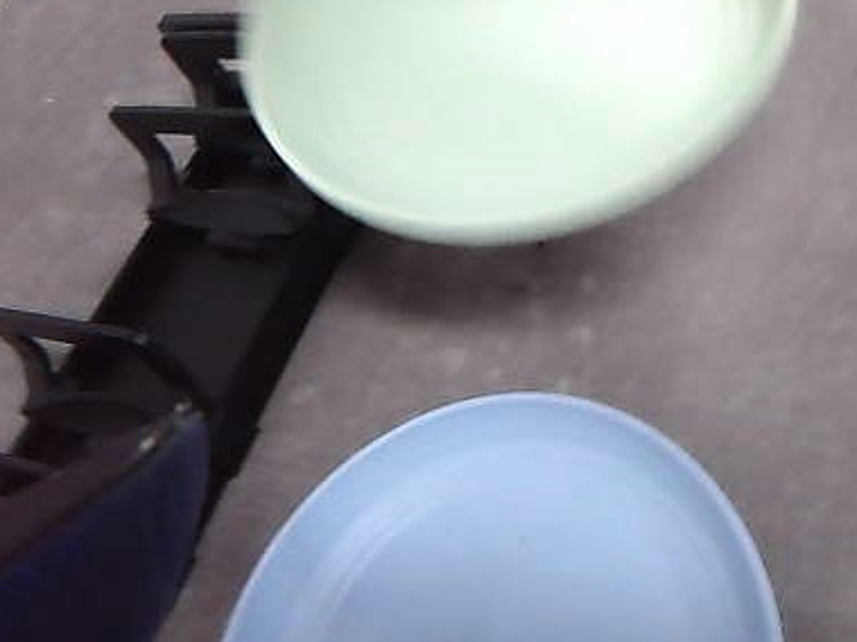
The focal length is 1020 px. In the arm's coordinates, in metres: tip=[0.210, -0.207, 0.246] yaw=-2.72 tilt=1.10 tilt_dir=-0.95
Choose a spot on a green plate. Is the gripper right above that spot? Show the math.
Green plate: pixel (507, 35)
Spot straight below the gripper: below the picture
Gap right in the picture ≈ -0.065 m
Gap up in the picture ≈ 0.248 m
Picture right, in the arm's axes = (cos(yaw), sin(yaw)) = (cos(-2.72), sin(-2.72)) = (-0.912, -0.409)
Picture up, in the arm's axes = (-sin(yaw), cos(yaw)) = (0.409, -0.912)
Move = gap right × picture right + gap up × picture up = -0.065 × (-0.912, -0.409) + 0.248 × (0.409, -0.912) = (0.161, -0.200) m
Target = tip + move = (0.210, -0.207) + (0.161, -0.200) = (0.371, -0.407) m
Distance to move = √(0.161² + (-0.200)²) = 0.257 m
Lined up (within 0.02 m)? 0.257 ≥ 0.02, so no
